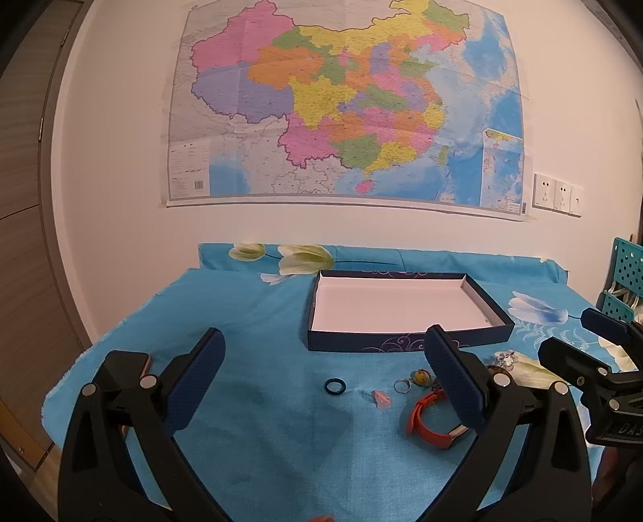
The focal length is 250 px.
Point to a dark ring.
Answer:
(334, 386)

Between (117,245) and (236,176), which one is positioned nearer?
(236,176)

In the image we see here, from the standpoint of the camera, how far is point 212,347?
89 mm

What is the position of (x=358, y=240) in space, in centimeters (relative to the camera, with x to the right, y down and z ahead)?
(7.7, -4.1, 53.9)

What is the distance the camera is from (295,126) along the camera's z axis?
1.539ft

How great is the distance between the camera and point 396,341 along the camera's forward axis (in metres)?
0.281

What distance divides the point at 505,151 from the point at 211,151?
0.700 m

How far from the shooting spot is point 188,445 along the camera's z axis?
0.484 feet

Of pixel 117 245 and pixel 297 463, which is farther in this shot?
pixel 117 245

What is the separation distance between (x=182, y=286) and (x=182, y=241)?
21.5 centimetres

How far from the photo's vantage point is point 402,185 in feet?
1.608

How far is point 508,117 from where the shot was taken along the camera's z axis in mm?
395

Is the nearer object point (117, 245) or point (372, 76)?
point (372, 76)

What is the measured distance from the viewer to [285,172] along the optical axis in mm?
506

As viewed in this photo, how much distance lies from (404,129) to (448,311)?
1.208 ft

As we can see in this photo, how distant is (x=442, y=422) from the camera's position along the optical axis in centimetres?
18.1

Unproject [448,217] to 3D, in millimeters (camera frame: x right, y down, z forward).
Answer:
(280, -93, 501)

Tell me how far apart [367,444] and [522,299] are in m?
0.434

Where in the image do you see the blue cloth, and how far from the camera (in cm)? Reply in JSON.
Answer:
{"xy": [261, 321], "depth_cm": 34.3}
